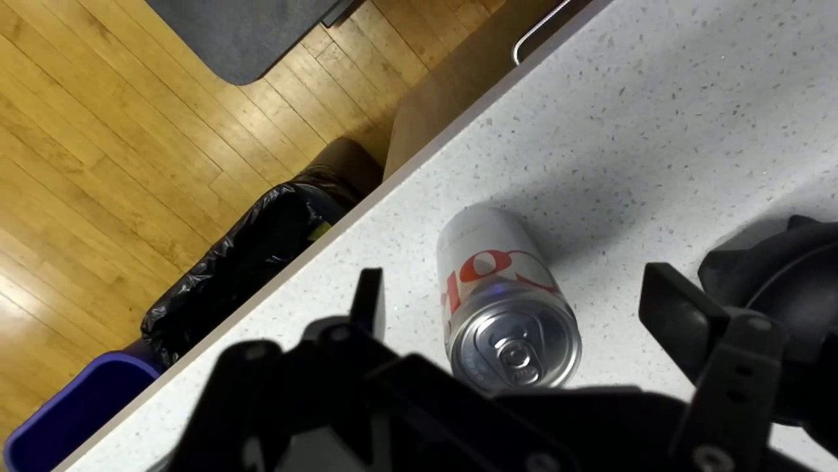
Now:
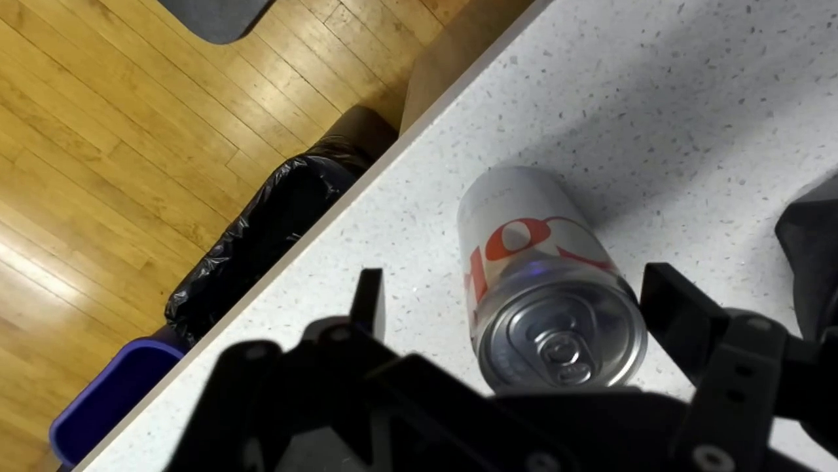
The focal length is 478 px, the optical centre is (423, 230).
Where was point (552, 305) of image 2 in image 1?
[510, 318]
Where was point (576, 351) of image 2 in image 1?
[527, 356]
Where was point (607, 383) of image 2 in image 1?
[551, 384]
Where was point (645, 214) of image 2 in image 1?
[593, 253]
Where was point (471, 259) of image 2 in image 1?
[447, 281]
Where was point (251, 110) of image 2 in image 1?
[238, 134]
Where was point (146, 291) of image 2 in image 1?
[115, 306]
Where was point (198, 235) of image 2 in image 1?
[174, 253]
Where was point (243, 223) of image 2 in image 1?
[228, 243]
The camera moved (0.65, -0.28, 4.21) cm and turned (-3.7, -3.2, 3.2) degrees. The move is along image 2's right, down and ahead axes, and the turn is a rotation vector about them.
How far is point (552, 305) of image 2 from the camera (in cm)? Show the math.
In image 1: (510, 318)
Lens distortion: small
With the camera's turn undone = (510, 318) rotated by (3.7, 3.2, -3.2) degrees = (541, 282)
Disparity in y = 282 - 305 = -23 px
Pixels from centre = 282 - 230 = 52 px
Depth = (focal length * move down - pixels from centre * move ahead) / disparity = (478 * (-0.28) - 52 * 4.21) / (-23) = (-133.84 - 218.92) / (-23) = -352.76 / (-23) = 15.3 cm
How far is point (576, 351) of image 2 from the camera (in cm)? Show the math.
In image 1: (527, 356)
Lens distortion: small
With the camera's turn undone = (527, 356) rotated by (3.7, 3.2, -3.2) degrees = (560, 318)
Disparity in y = 318 - 351 = -33 px
Pixels from centre = 318 - 230 = 88 px
Depth = (focal length * move down - pixels from centre * move ahead) / disparity = (478 * (-0.28) - 88 * 4.21) / (-33) = (-133.84 - 370.48) / (-33) = -504.32 / (-33) = 15.3 cm
